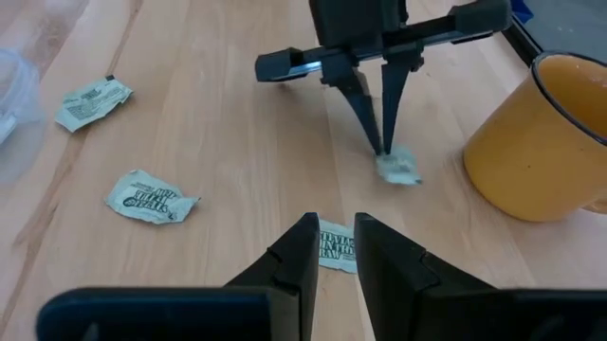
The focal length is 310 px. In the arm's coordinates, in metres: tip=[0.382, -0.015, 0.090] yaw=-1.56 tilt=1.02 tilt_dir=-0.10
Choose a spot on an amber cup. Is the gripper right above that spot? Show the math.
Amber cup: pixel (536, 148)
Spot straight below the gripper: (294, 298)
Gap right in the picture ≈ 0.155 m
Gap up in the picture ≈ 0.089 m
Picture right, in the arm's axes = (cos(yaw), sin(yaw)) = (cos(-1.56), sin(-1.56)) = (0.011, -1.000)
Picture up, in the arm's axes = (-sin(yaw), cos(yaw)) = (1.000, 0.011)
Move = gap right × picture right + gap up × picture up = 0.155 × (0.011, -1.000) + 0.089 × (1.000, 0.011) = (0.091, -0.154) m
Goal = tip + move = (0.382, -0.015) + (0.091, -0.154) = (0.473, -0.169) m
Length of the move = √(0.091² + (-0.154)²) = 0.179 m
Lined up (within 0.02 m)? 0.179 ≥ 0.02, so no
